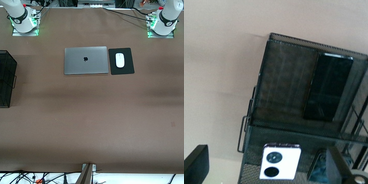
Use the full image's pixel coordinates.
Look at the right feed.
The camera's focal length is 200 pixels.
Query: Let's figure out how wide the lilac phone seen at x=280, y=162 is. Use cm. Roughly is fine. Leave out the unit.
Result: 7
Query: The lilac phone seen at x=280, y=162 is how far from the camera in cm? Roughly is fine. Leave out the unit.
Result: 39
